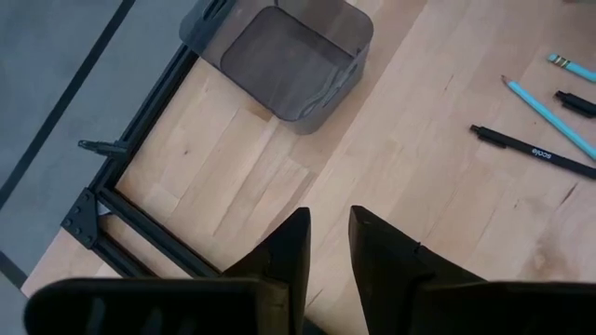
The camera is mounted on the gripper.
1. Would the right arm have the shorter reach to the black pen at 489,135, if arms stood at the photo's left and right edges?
yes
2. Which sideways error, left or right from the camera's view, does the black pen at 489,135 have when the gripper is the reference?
right
